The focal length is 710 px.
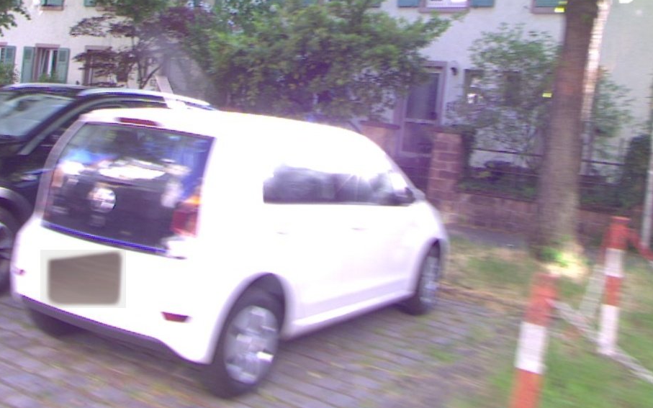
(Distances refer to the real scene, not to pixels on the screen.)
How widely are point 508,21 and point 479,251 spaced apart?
863cm

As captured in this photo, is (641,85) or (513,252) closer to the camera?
(513,252)

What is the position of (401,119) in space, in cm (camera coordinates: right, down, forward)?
(186, -200, 1739)

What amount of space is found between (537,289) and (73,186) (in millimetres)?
4664

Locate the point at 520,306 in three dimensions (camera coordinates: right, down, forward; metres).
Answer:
(1.78, 0.90, 6.58)

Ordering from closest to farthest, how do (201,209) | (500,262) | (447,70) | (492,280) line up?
(201,209)
(492,280)
(500,262)
(447,70)

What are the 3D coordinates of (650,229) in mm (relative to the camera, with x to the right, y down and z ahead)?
(4785, 350, 10477)

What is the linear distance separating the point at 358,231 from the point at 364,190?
366 mm

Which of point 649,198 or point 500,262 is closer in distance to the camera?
point 500,262

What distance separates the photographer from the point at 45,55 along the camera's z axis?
2482 cm

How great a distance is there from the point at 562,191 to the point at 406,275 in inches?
130

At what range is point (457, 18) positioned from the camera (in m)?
14.0

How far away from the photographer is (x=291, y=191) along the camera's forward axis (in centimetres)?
414

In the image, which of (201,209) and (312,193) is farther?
(312,193)

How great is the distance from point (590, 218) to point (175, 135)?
8.87m

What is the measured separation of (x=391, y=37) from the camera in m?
12.6

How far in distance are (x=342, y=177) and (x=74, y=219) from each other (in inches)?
66.2

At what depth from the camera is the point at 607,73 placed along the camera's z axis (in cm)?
1471

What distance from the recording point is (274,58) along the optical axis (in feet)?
43.5

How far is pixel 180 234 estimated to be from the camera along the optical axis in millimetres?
3727

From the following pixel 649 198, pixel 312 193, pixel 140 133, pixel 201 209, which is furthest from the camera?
pixel 649 198

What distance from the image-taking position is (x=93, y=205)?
154 inches

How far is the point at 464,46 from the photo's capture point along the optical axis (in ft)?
53.7
